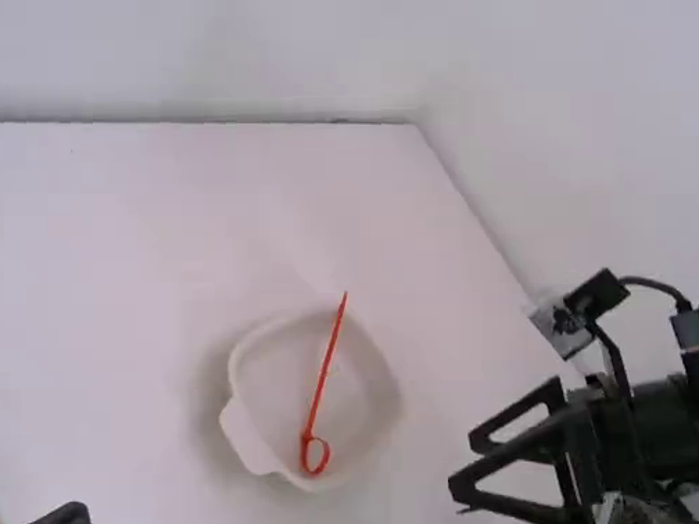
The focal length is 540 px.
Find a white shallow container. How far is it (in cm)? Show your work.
Location: (276, 361)
Edges: (261, 326), (352, 471)
Apparent span = √((352 - 261)² + (471 - 326)²) = 171 px
True span ≈ 14.8 cm
Distance = focal length · true span / apparent span = 540 · 14.8 / 171 = 46.7 cm
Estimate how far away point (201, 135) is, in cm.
58.8
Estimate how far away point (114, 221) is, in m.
0.461
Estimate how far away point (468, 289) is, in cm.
83.9
